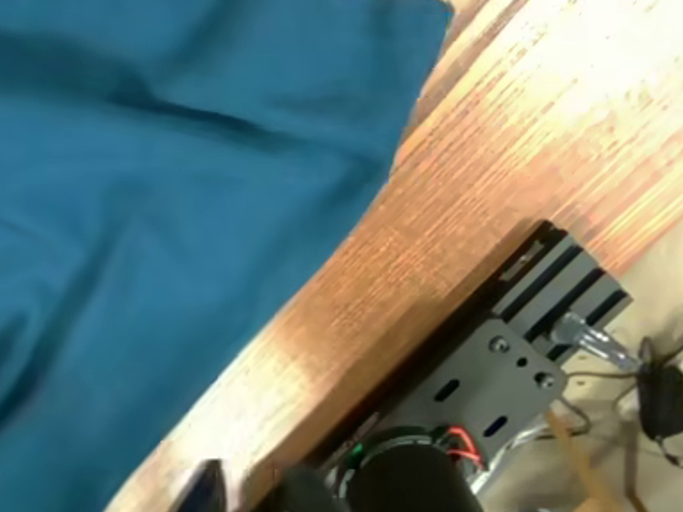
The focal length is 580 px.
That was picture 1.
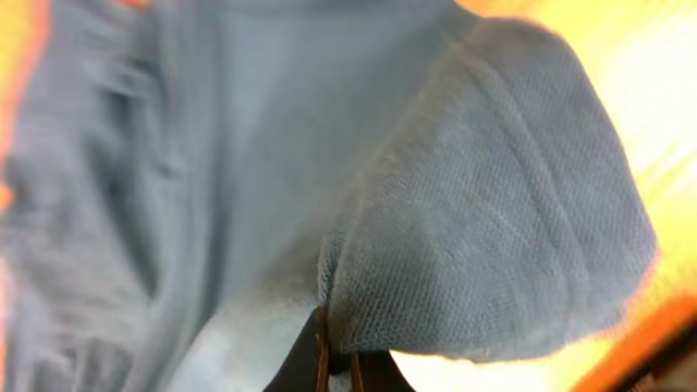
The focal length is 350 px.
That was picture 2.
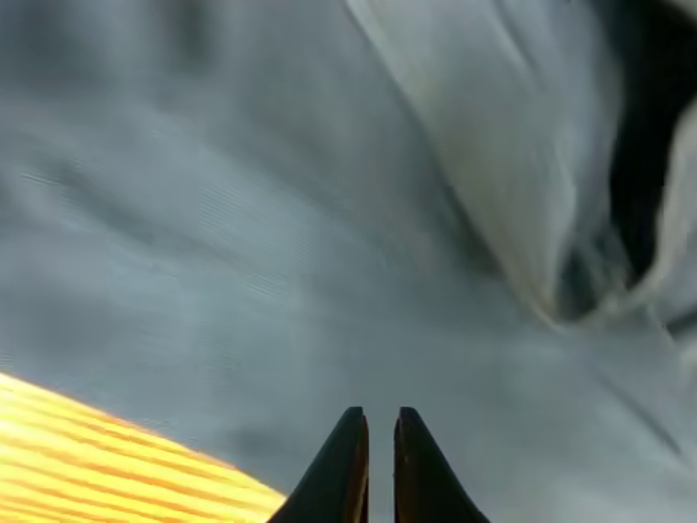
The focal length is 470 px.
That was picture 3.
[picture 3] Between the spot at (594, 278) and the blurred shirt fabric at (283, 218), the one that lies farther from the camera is the spot at (594, 278).
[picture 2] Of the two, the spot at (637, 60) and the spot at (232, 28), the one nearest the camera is the spot at (637, 60).
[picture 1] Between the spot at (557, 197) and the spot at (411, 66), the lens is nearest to the spot at (411, 66).
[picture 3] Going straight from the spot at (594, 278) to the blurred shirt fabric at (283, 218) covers 118 mm.
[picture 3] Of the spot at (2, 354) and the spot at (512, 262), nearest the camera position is the spot at (2, 354).
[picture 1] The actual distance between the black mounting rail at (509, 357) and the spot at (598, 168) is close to 103 mm.
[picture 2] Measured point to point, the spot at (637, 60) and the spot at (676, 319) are 198 mm apart.
